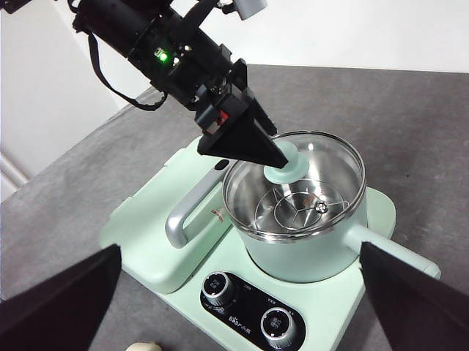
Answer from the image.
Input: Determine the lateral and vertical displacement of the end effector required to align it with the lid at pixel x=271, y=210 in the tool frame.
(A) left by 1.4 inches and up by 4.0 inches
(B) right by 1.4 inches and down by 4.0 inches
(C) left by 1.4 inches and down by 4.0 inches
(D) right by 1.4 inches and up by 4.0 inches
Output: B
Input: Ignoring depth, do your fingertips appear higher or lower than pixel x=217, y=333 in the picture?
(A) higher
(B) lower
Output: A
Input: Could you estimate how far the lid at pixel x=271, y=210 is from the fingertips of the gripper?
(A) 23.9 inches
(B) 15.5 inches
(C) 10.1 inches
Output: C
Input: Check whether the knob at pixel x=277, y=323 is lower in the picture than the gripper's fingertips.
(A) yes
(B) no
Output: A
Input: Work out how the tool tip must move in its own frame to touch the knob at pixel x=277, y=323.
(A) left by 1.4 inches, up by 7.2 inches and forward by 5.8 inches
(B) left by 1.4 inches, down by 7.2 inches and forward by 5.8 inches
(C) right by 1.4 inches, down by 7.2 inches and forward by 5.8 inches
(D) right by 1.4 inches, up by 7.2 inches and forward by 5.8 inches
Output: C
